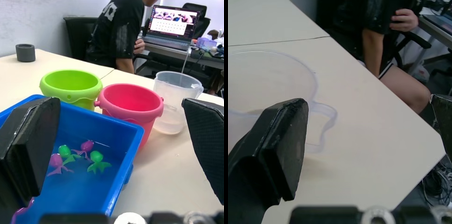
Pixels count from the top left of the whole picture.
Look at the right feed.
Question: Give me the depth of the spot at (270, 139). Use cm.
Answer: approximately 6.0 cm

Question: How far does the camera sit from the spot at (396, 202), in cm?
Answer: approximately 21.9 cm

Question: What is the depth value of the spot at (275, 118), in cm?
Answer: approximately 6.8 cm

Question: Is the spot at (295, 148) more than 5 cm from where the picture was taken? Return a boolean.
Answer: true

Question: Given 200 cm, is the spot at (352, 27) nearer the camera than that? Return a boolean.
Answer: true

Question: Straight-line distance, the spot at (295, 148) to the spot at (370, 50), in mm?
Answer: approximately 826 mm

